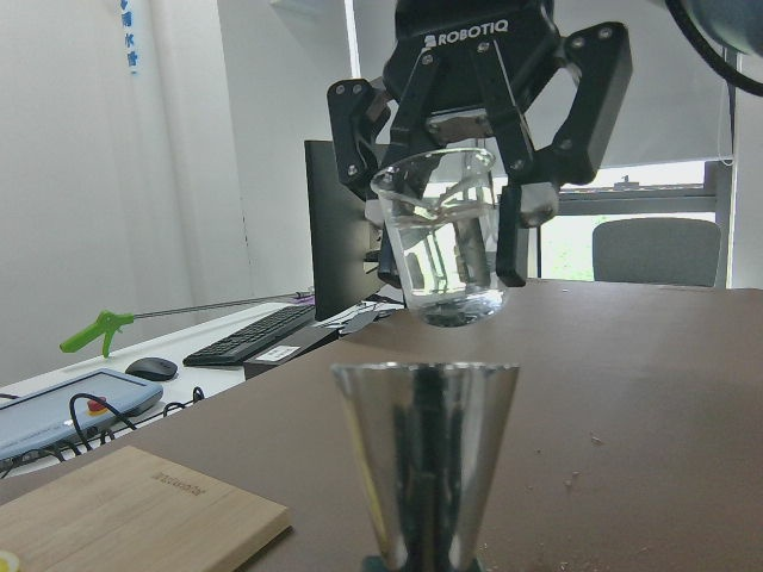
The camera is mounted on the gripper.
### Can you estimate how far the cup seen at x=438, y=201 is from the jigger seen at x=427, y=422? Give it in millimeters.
122 mm.

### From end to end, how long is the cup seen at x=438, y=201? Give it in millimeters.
70 mm.

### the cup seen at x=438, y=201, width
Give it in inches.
1.7 in.

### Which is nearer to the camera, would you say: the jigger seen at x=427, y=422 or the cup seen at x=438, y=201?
The jigger.

